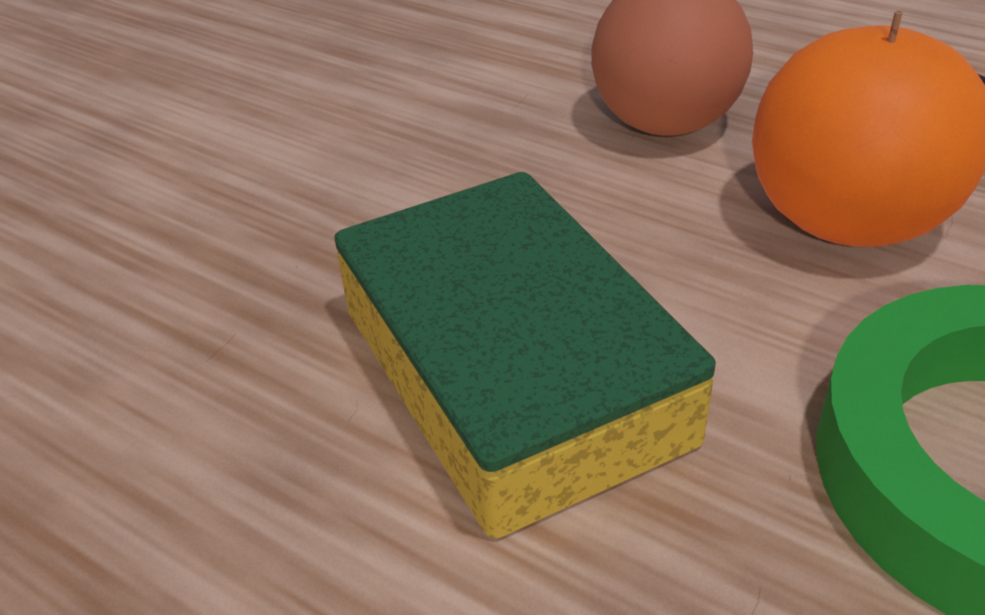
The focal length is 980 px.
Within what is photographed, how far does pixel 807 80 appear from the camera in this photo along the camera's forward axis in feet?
1.074

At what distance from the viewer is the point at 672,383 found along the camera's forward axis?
26.5cm

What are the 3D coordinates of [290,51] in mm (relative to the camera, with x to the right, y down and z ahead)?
(-104, -132, 501)

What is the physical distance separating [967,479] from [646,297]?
0.105 m

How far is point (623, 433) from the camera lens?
267mm

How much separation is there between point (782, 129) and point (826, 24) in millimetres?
200

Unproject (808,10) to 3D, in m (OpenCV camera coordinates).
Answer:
(0.165, -0.156, 0.511)

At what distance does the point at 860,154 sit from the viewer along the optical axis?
0.315 m

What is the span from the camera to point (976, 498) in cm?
24.6

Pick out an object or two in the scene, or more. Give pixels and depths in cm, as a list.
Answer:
- ball (672, 61): 37.9 cm

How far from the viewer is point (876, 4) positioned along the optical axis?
513 mm

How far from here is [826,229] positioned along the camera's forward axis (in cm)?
34.0

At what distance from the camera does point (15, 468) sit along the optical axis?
29.8 cm

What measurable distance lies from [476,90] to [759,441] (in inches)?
9.37

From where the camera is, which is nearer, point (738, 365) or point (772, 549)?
point (772, 549)

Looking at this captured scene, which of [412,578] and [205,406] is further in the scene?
[205,406]

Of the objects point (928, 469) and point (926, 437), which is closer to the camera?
point (928, 469)

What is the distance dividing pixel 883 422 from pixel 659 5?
0.631 ft
